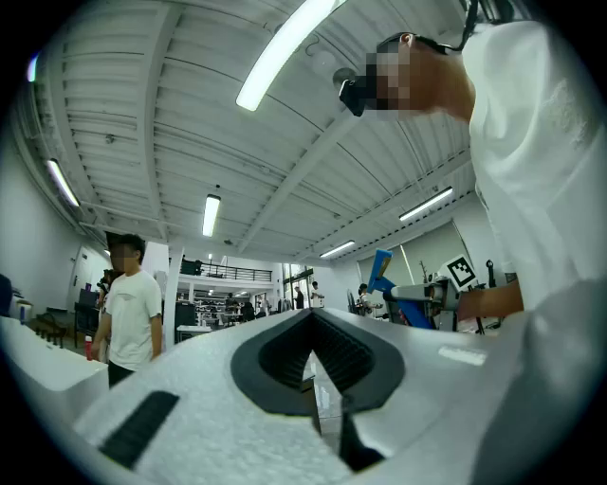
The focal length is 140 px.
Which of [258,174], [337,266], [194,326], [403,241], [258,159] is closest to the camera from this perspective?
[258,159]

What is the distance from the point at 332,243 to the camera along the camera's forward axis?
4.292 m

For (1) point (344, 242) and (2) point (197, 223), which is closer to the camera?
(2) point (197, 223)

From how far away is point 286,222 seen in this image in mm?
3048

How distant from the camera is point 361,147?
160.8 centimetres

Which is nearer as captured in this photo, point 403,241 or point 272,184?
point 272,184

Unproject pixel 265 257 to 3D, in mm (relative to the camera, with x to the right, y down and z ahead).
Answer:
(-1273, 524, 4305)

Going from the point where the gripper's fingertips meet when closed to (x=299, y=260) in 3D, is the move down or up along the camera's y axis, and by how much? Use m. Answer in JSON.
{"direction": "down", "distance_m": 0.635}

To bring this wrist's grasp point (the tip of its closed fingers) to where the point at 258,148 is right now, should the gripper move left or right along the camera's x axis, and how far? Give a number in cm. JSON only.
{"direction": "left", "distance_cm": 58.6}

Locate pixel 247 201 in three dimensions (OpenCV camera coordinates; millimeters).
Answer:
(-1022, -676, 2321)

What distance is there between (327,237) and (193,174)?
321.4 cm

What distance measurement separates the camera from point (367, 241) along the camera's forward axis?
14.897 ft

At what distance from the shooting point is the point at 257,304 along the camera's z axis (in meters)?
5.007

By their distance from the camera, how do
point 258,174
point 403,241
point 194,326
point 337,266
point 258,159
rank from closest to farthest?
point 258,159 → point 258,174 → point 194,326 → point 403,241 → point 337,266

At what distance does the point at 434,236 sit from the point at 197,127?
5586 millimetres

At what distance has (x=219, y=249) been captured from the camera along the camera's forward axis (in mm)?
3520

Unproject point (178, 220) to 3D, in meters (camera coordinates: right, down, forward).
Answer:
(-2.711, -0.428, 2.437)

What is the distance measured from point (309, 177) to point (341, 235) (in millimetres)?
2035

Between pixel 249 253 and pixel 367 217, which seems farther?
pixel 249 253

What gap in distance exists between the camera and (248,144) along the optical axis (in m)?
1.444

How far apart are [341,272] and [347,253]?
29.10 inches

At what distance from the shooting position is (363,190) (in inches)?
93.69

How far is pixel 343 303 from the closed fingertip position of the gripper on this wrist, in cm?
536.7

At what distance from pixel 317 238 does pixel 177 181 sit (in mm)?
3311

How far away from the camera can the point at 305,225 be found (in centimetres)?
328.7

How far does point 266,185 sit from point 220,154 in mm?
789

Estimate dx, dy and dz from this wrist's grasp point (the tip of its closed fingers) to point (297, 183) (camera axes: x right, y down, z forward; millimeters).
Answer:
(-129, -828, 1746)
